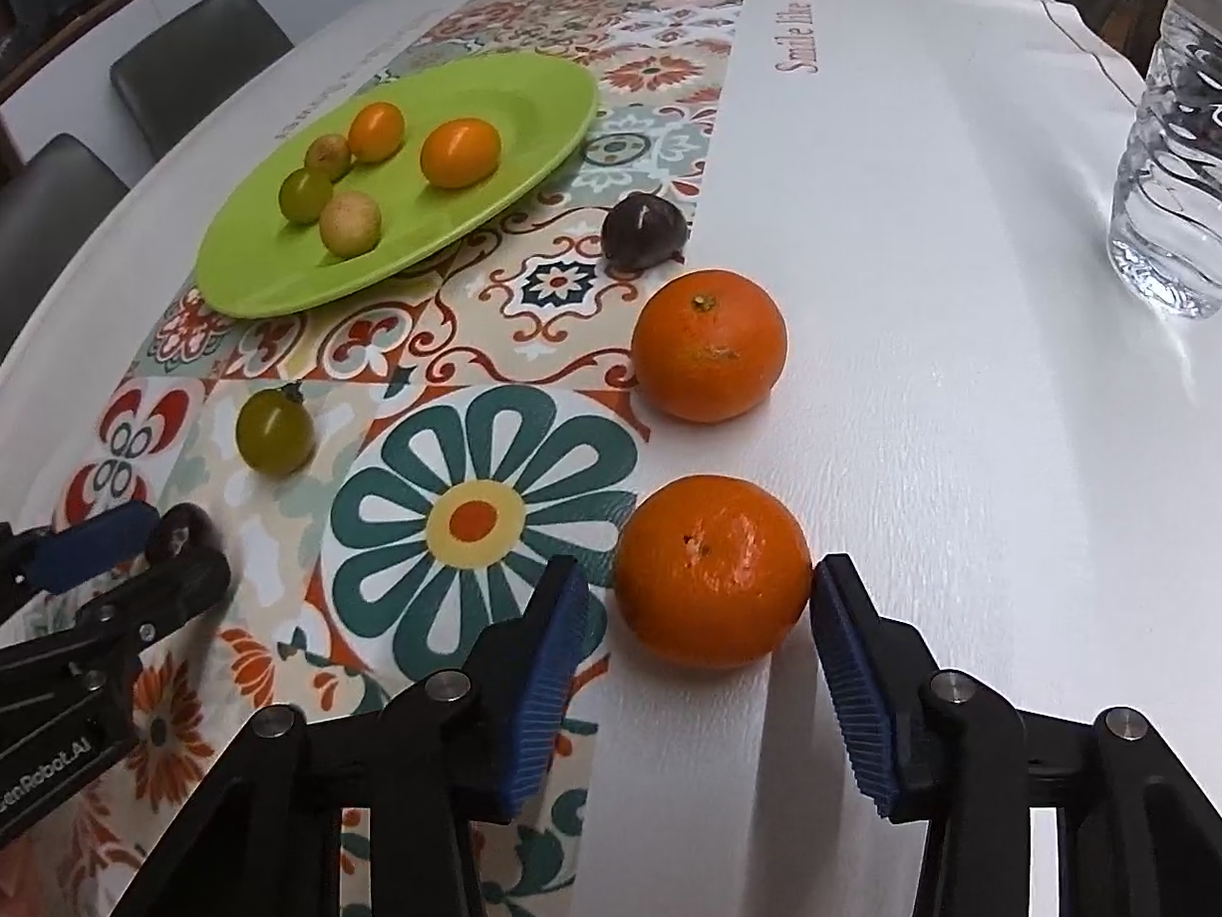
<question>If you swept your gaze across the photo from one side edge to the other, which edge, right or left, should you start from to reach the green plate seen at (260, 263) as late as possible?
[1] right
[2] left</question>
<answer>1</answer>
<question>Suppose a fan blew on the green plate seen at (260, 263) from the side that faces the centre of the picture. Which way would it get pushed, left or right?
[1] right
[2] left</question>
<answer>2</answer>
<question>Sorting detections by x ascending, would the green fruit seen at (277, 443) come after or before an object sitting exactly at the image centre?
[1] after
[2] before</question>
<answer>2</answer>
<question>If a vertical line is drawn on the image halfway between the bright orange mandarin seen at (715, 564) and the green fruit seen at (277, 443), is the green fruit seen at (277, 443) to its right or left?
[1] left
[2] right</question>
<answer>1</answer>
